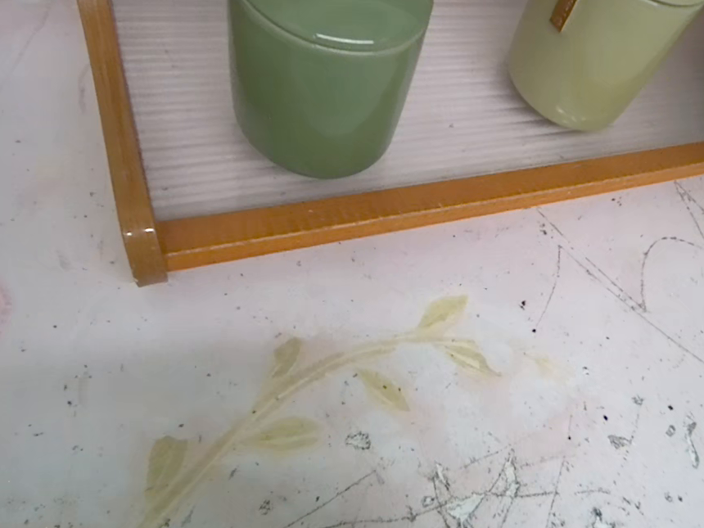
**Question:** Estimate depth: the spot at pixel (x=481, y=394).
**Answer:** 24.0 cm.

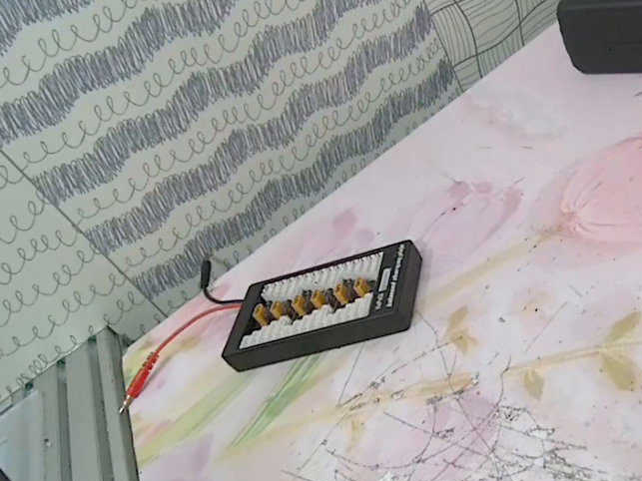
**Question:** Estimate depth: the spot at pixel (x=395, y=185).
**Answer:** 58.0 cm.

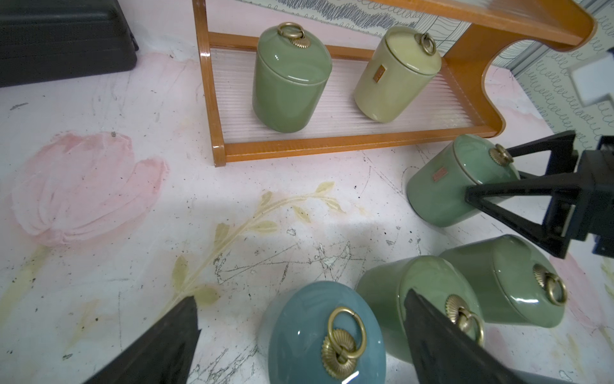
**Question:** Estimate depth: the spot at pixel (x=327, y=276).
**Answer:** 22.4 cm.

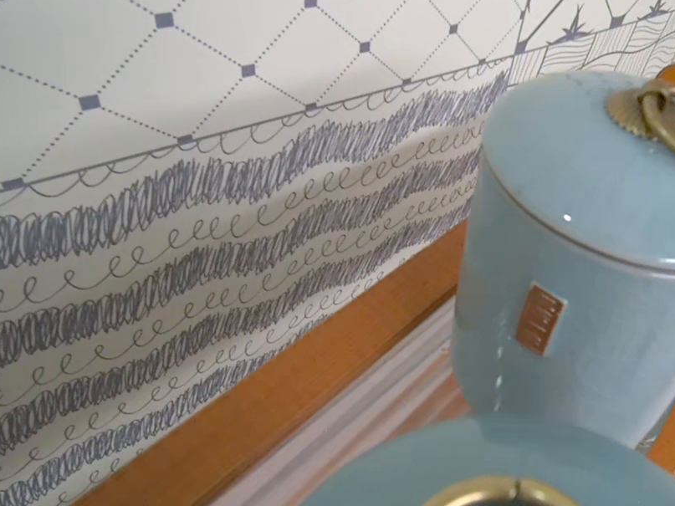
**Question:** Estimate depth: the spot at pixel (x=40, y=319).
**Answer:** 32.7 cm.

